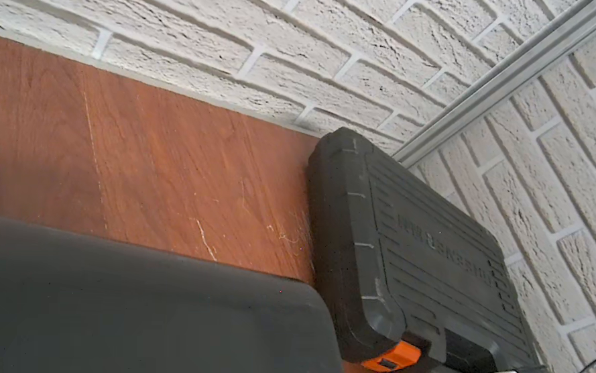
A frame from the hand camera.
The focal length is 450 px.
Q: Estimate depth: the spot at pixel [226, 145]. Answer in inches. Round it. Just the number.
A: 20
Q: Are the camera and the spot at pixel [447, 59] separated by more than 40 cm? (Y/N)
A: Y
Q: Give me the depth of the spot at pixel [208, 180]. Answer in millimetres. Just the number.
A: 466
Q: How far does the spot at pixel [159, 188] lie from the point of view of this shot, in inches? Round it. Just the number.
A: 16
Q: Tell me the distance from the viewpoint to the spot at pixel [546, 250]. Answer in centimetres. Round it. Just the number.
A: 71
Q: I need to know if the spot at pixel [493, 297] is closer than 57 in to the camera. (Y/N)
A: Y
